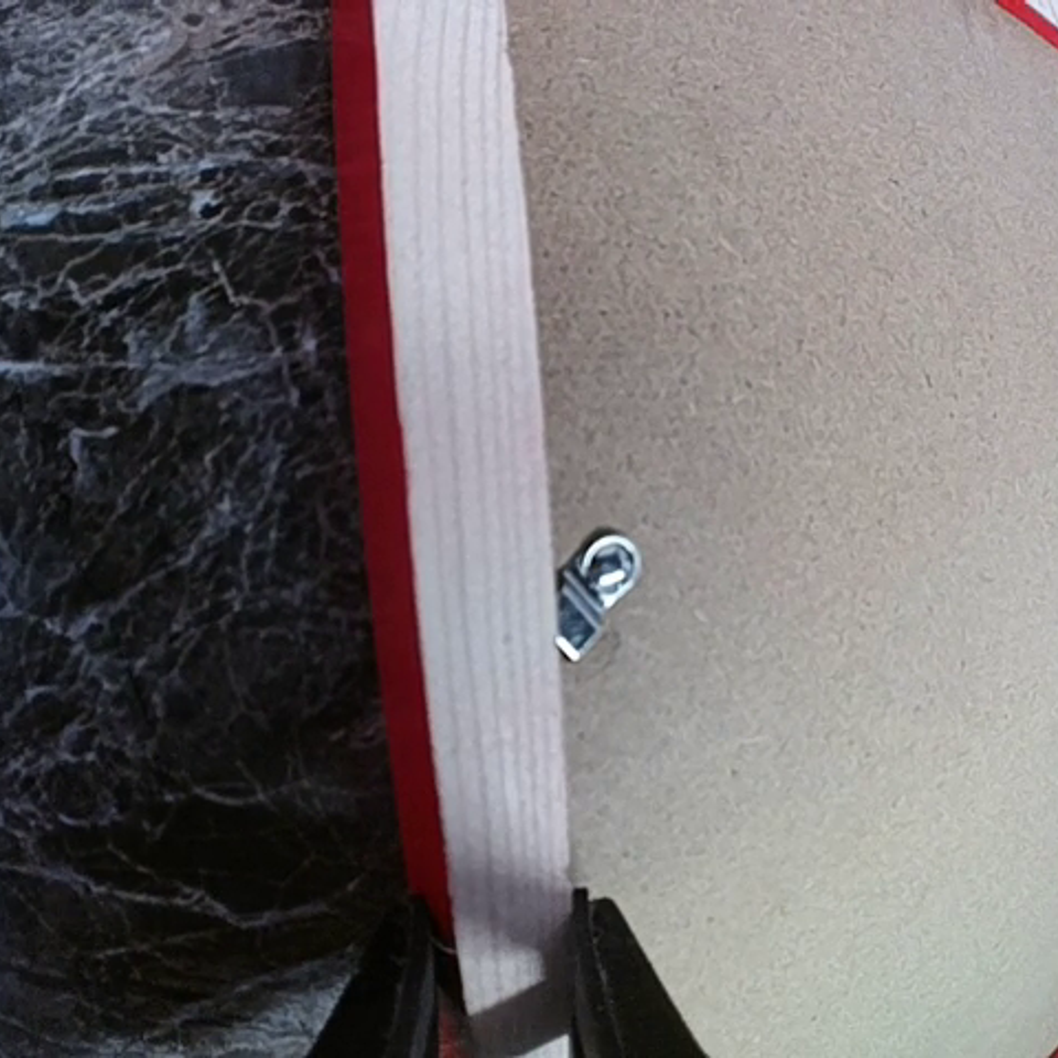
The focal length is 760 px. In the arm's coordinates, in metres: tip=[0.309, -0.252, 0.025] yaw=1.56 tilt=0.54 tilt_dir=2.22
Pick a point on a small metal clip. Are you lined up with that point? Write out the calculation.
Small metal clip: at (600, 574)
Going straight down, the gripper lands at: (503, 932)
Gap right in the picture ≈ 0.015 m
Gap up in the picture ≈ 0.047 m
Picture right, in the arm's axes = (cos(yaw), sin(yaw)) = (cos(1.56), sin(1.56)) = (0.011, 1.000)
Picture up, in the arm's axes = (-sin(yaw), cos(yaw)) = (-1.000, 0.011)
Move = gap right × picture right + gap up × picture up = 0.015 × (0.011, 1.000) + 0.047 × (-1.000, 0.011) = (-0.047, 0.016) m
New position = tip + move = (0.309, -0.252) + (-0.047, 0.016) = (0.262, -0.236) m
Length of the move = √((-0.047)² + 0.016²) = 0.050 m
Lined up (within 0.02 m)? 0.050 ≥ 0.02, so no
